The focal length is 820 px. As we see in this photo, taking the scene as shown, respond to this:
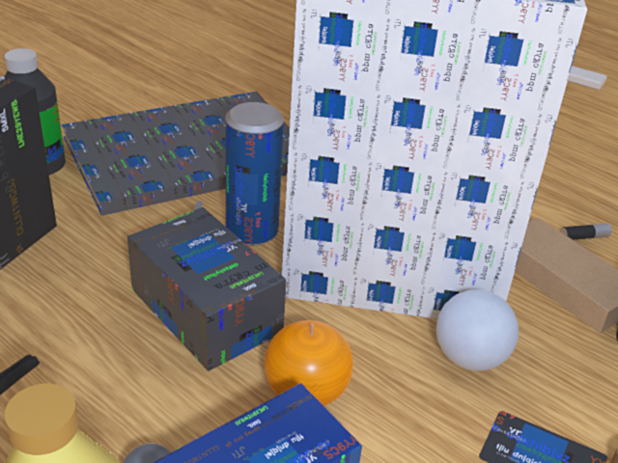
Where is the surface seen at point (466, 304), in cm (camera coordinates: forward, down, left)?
(65.5, 5.8, -12.7)

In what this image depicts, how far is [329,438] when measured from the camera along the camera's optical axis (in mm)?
516

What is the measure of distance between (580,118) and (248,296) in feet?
1.979

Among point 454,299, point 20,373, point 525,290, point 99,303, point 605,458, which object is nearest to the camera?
point 20,373

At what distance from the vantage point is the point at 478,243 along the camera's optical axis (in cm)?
67.6

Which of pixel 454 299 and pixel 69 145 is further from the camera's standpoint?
pixel 69 145

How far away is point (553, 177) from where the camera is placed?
3.067ft

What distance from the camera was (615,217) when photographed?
0.878 meters

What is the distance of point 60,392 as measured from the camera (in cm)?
37.0

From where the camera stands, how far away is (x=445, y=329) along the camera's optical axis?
0.659 meters

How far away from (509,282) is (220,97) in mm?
465

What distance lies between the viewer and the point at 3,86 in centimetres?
71.1

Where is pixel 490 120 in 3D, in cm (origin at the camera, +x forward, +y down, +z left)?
(60.8, -8.3, -13.5)

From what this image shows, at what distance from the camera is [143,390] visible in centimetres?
64.5

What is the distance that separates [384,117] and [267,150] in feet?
0.492

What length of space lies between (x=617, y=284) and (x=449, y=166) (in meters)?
0.224

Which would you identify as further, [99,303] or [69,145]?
[69,145]
